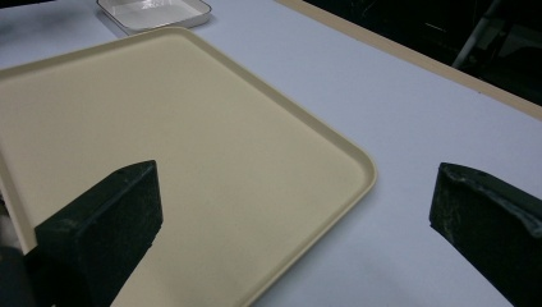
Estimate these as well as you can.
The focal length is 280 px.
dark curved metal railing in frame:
NO
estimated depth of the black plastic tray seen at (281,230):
Not visible
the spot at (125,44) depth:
391 mm
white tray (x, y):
(154,14)
